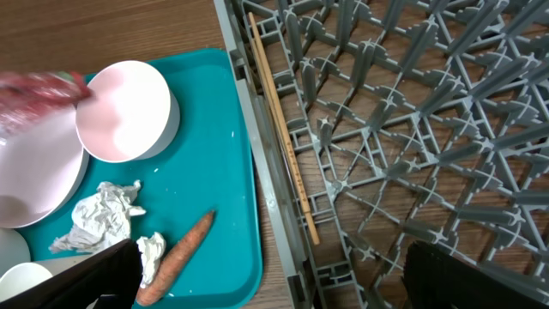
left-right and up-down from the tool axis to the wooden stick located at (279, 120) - 6 mm right, 21 mm down
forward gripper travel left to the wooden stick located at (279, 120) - 213 mm
